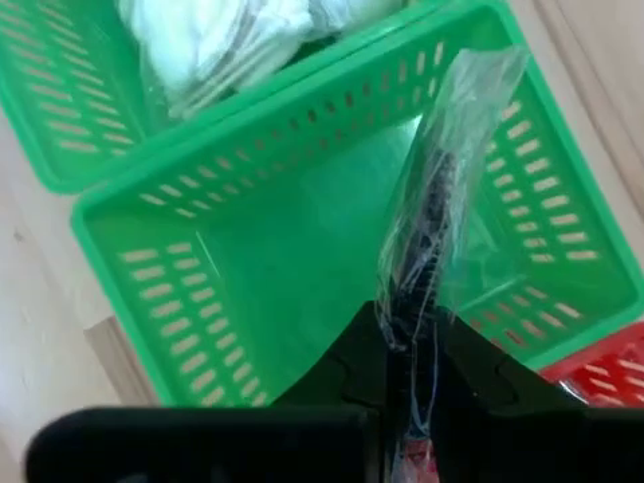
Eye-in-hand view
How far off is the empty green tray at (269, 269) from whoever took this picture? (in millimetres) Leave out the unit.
193
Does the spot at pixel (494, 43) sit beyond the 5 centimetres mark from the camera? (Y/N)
Y
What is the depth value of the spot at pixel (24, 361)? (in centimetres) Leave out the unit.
20.5
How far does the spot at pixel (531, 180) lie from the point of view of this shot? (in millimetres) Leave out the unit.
152
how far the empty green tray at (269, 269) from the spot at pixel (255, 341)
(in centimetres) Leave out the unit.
3.2
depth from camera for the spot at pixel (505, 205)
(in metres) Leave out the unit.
0.177
